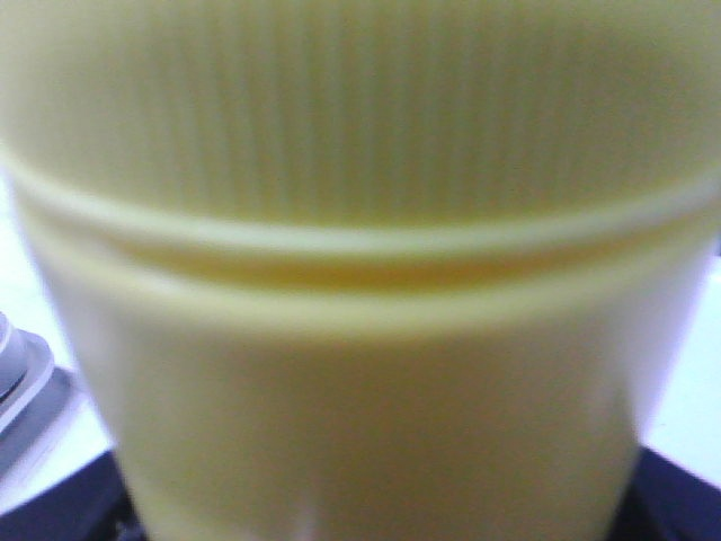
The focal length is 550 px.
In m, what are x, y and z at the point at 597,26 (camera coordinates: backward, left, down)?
(-0.152, -0.065, -0.063)

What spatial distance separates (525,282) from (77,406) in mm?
187

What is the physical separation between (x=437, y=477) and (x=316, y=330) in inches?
1.12

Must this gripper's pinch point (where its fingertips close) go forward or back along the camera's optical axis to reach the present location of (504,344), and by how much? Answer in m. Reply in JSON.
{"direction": "back", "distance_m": 0.025}

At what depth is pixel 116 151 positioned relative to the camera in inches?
9.58

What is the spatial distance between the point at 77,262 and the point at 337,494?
5.49 inches

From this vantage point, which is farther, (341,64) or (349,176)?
(341,64)

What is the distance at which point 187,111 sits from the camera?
20.8 cm

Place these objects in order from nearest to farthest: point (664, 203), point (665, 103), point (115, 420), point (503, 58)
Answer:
point (115, 420) → point (503, 58) → point (665, 103) → point (664, 203)

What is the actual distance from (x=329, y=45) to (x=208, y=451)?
0.338 feet

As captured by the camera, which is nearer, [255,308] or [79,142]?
[255,308]

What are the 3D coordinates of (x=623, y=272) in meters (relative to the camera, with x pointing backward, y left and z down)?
(-0.252, -0.120, 0.007)

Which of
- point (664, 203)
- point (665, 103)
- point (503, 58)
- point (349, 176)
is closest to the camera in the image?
point (349, 176)

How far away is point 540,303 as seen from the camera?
20.8cm

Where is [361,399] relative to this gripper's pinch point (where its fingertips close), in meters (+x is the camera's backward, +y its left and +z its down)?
(0.045, 0.002, -0.014)

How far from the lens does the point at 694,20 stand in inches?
6.56

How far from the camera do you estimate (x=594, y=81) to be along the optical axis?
0.227m

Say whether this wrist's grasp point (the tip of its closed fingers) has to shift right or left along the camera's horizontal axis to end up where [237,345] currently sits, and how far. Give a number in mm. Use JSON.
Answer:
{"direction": "left", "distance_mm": 23}

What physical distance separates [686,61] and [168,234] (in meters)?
0.189

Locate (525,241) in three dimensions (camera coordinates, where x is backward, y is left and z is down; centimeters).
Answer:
(-24.2, -7.3, -0.7)

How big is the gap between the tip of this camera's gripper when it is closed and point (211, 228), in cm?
5.6

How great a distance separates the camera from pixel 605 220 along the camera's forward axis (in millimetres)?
264

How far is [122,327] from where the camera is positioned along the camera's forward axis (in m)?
0.109

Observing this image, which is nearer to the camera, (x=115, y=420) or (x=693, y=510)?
(x=693, y=510)

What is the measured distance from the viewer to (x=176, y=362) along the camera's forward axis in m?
0.096

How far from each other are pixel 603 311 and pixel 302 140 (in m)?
0.160

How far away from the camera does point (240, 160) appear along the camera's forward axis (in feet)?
0.437
